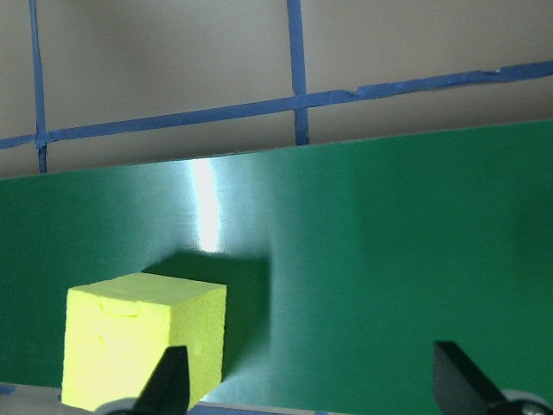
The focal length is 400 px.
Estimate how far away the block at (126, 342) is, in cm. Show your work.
Real size ≈ 8.6 cm
Opposite edges: (64, 339), (223, 348)
Apparent size = √((223 - 64)² + (348 - 339)²) = 159 px
Distance from the camera = focal length · real size / apparent size = 400 · 8.6 / 159 = 21.6 cm
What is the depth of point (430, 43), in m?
0.262
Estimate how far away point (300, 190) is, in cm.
22.3
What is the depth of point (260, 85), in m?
0.297
